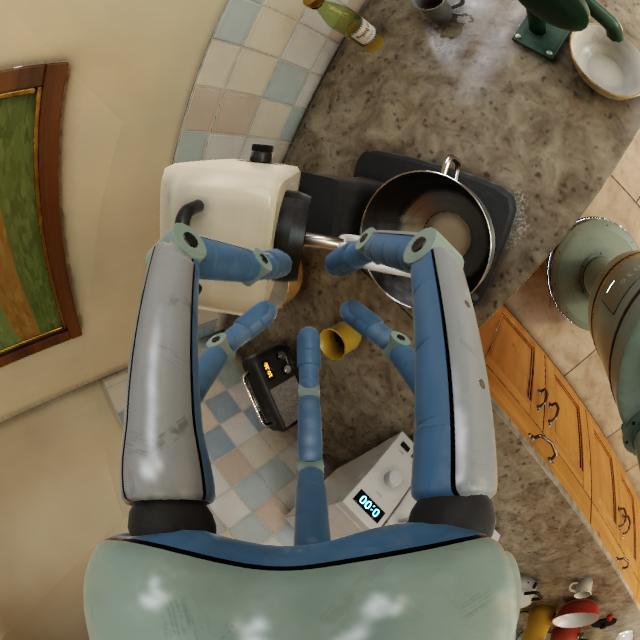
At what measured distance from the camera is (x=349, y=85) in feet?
1.721

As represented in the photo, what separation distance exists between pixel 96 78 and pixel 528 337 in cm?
159.6

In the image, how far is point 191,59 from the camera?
1.136 ft

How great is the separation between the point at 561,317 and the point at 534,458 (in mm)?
908

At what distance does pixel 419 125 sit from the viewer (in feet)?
1.550

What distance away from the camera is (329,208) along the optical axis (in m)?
0.416

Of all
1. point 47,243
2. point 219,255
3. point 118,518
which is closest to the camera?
point 219,255

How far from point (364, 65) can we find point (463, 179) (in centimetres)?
36.8

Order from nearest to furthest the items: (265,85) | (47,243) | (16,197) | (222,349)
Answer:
(222,349), (16,197), (47,243), (265,85)

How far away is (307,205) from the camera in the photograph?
0.237m

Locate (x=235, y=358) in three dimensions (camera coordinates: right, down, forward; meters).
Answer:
(-0.341, 0.155, 1.137)

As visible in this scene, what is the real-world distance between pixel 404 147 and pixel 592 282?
2.399ft

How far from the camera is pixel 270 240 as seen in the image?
0.211 meters

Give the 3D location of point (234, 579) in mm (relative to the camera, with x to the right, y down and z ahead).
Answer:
(-10, 30, 23)

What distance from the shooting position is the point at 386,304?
0.663 m

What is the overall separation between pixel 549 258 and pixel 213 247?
49.28 inches

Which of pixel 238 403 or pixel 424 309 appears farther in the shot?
pixel 238 403

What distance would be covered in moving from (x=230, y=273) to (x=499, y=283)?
0.536 m

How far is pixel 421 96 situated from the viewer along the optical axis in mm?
443

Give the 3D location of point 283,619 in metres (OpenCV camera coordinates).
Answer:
(-0.004, 0.031, 0.019)

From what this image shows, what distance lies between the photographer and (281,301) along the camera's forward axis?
0.828 metres

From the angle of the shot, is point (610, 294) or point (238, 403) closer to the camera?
point (610, 294)

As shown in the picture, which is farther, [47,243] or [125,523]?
[125,523]
